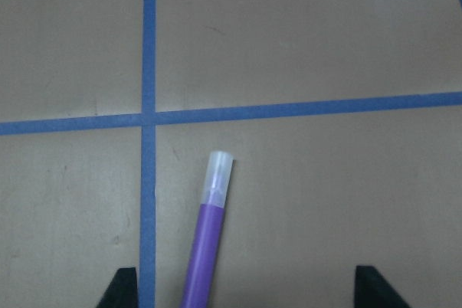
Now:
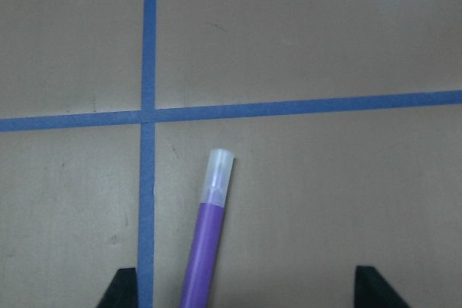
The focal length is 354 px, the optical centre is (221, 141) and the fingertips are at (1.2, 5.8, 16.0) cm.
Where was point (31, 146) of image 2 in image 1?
[34, 149]
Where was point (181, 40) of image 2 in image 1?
[180, 45]
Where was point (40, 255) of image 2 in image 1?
[44, 256]
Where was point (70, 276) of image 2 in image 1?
[73, 276]
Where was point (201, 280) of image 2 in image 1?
[201, 279]
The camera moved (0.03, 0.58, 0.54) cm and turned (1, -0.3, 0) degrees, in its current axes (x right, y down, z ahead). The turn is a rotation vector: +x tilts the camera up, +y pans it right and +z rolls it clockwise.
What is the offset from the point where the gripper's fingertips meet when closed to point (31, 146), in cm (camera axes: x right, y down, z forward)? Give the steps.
In image 1: (34, 149)
Lens distortion: small
Corrected for the turn = (34, 149) rotated by (-1, 0.3, 0) degrees = (36, 155)
Shift in y = 155 - 146 = 9 px, too small to triangulate
Depth ~ 21.8 cm
Right of the camera = (x - centre x) * depth / focal length = (31 - 221) * 21.8 / 354 = -11.7 cm
Down from the camera = (y - centre y) * depth / focal length = (146 - 141) * 21.8 / 354 = 0.3 cm
Offset = (right, down, depth) - fingertips = (-11.7, 0.3, 21.8) - (1.2, 5.8, 16.0) = (-12.9, -5.5, 5.8) cm
Between the fingers? no
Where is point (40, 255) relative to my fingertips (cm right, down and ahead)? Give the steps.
In image 1: (44, 256)
Lens distortion: small
Corrected for the turn = (44, 256) rotated by (-1, 0.3, 0) degrees = (45, 263)
Shift in y = 263 - 255 = 8 px, too small to triangulate
Depth ~ 19.5 cm
Right of the camera = (x - centre x) * depth / focal length = (40 - 221) * 19.5 / 354 = -10.0 cm
Down from the camera = (y - centre y) * depth / focal length = (255 - 141) * 19.5 / 354 = 6.3 cm
Offset = (right, down, depth) - fingertips = (-10.0, 6.3, 19.5) - (1.2, 5.8, 16.0) = (-11.2, 0.5, 3.5) cm
Between the fingers? no
